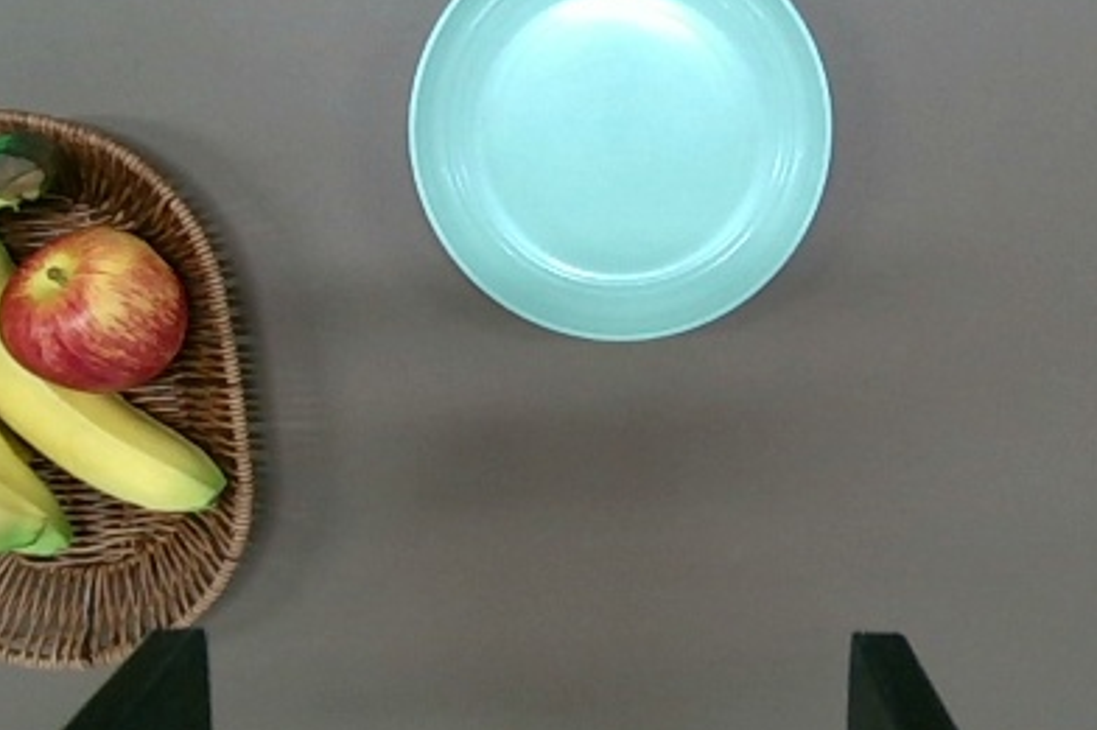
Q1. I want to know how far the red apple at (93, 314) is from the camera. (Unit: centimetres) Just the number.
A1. 47.9

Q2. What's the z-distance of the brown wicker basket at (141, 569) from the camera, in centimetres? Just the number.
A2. 56.1

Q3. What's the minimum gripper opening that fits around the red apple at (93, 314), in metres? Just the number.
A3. 0.078

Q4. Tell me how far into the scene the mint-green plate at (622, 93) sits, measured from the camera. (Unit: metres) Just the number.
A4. 0.524

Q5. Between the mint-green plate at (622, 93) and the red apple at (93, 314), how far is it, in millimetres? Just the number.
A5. 261

